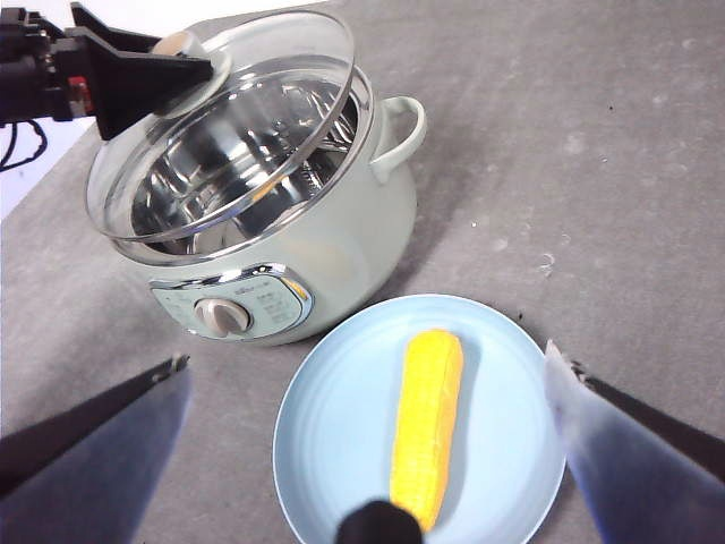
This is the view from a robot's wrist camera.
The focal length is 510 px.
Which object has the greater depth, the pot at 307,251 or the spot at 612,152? The spot at 612,152.
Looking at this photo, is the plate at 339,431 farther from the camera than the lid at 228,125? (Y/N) N.
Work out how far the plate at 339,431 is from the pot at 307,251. 13.5 centimeters.
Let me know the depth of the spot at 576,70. 53.3 centimeters.
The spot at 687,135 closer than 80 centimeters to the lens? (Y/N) Y.
